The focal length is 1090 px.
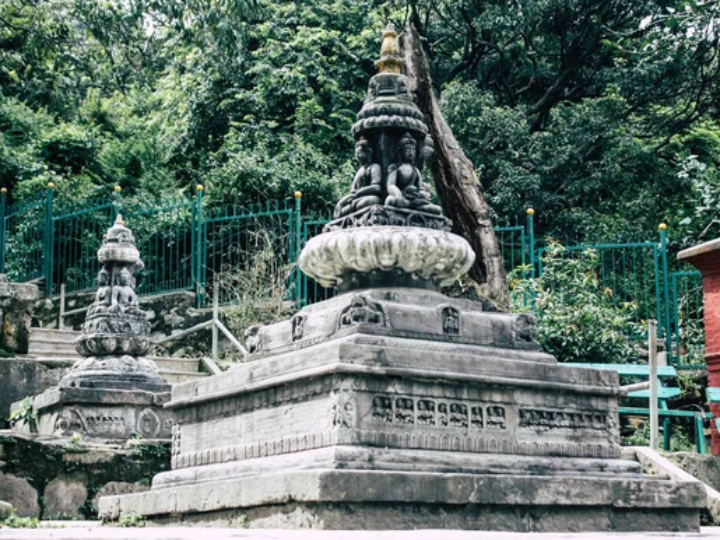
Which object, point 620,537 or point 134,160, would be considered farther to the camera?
point 134,160

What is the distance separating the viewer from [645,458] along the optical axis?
8.27 meters

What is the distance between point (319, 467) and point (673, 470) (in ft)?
10.9

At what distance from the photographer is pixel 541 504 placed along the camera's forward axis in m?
5.79

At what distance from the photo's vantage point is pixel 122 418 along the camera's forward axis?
9571mm

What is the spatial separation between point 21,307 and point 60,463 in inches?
117

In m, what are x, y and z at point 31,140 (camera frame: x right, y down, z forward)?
(-6.60, -2.60, 22.02)

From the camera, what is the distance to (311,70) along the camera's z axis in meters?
21.4

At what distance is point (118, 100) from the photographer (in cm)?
2743

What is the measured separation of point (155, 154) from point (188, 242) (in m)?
4.06

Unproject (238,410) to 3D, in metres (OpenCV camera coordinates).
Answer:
(-0.73, 0.85, 6.57)

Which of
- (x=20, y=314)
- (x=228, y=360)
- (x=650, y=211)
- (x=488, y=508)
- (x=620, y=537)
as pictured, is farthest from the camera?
(x=650, y=211)

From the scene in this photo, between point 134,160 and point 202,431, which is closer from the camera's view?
point 202,431

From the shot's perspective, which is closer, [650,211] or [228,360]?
[228,360]

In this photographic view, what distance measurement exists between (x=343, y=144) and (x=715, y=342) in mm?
9632

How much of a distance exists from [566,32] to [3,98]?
11.9 m

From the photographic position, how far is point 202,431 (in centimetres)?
692

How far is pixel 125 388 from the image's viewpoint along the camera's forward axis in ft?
32.1

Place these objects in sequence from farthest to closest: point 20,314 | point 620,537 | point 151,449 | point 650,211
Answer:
point 650,211 > point 20,314 > point 151,449 > point 620,537

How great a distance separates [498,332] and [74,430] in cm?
447

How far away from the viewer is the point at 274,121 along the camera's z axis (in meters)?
21.2

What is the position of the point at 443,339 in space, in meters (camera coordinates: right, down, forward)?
(0.48, 0.40, 6.26)

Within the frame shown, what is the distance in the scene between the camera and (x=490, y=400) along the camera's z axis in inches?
241
